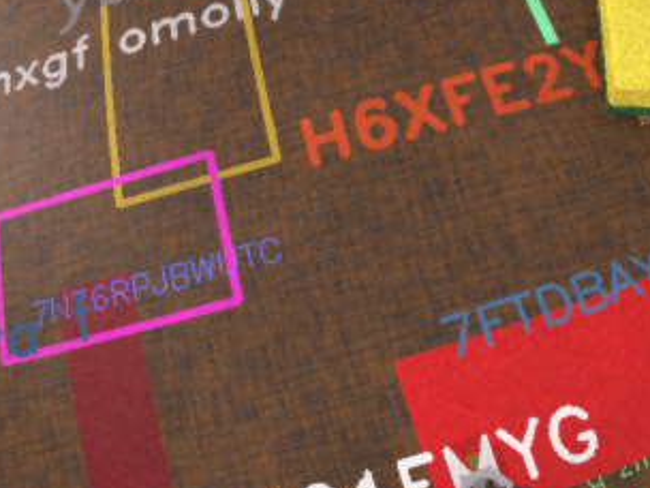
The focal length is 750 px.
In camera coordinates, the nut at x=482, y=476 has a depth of 0.270 m.
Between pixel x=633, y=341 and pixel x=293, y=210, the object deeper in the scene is pixel x=293, y=210.
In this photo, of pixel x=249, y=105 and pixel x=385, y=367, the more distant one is pixel x=249, y=105.
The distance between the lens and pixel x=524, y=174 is 0.319 m.
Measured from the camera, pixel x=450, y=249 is 0.313 m away.
